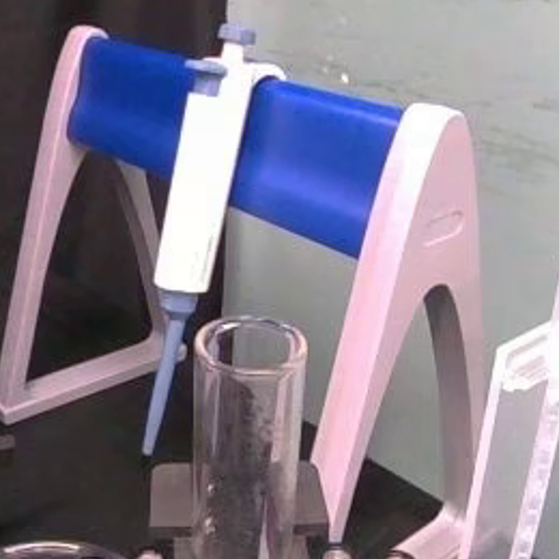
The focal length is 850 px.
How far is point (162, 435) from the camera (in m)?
0.62
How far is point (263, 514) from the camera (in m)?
0.14
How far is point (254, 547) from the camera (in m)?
0.14
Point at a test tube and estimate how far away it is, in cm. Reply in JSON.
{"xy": [250, 357], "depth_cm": 14.0}
